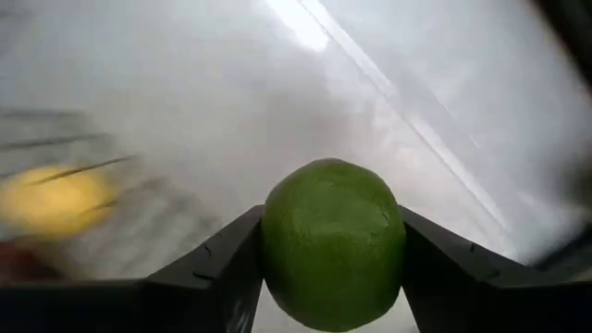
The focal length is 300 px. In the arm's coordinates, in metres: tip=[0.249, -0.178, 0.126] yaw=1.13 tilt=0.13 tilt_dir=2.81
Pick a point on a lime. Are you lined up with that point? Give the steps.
Lime: at (334, 242)
Going straight down, the gripper lands at: (329, 219)
Offset right in the picture ≈ -0.001 m
Offset up in the picture ≈ 0.007 m (measured in the arm's xy plane; from this camera angle, the point appears below the landing spot)
Picture right, in the arm's axes = (cos(yaw), sin(yaw)) = (cos(1.13), sin(1.13)) = (0.427, 0.904)
Picture up, in the arm's axes = (-sin(yaw), cos(yaw)) = (-0.904, 0.427)
Move = offset right * picture right + offset up * picture up = -0.001 * (0.427, 0.904) + 0.007 * (-0.904, 0.427) = (-0.007, 0.002) m
New position = tip + move = (0.249, -0.178) + (-0.007, 0.002) = (0.242, -0.176) m
Length of the move = sqrt((-0.007)^2 + 0.002^2) = 0.007 m
Lined up (within 0.02 m)? 0.007 < 0.02, so yes
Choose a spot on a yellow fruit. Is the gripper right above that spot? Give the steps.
Yellow fruit: at (51, 200)
Going straight down, the gripper lands at: (329, 219)
Offset right in the picture ≈ -0.173 m
Offset up in the picture ≈ -0.023 m (measured in the arm's xy plane; from this camera angle, the point appears above the landing spot)
Picture right, in the arm's axes = (cos(yaw), sin(yaw)) = (cos(1.13), sin(1.13)) = (0.427, 0.904)
Picture up, in the arm's axes = (-sin(yaw), cos(yaw)) = (-0.904, 0.427)
Move = offset right * picture right + offset up * picture up = -0.173 * (0.427, 0.904) + (-0.023) * (-0.904, 0.427) = (-0.053, -0.166) m
New position = tip + move = (0.249, -0.178) + (-0.053, -0.166) = (0.196, -0.344) m
Length of the move = sqrt((-0.053)^2 + (-0.166)^2) = 0.174 m
Lined up (within 0.02 m)? 0.174 >= 0.02, so no
